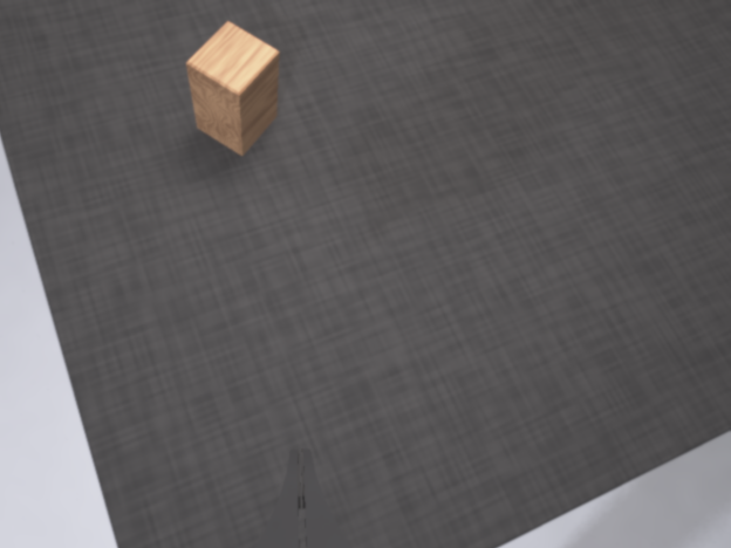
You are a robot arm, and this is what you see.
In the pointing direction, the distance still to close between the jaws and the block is 166 millimetres.
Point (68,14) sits 374 millimetres from the gripper's fingertips.
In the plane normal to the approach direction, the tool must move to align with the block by 35 millimetres to the left and 137 millimetres up.
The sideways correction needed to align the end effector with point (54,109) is 162 millimetres to the left.
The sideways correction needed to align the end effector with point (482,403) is 110 millimetres to the right.
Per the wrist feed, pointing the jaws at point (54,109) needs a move up.
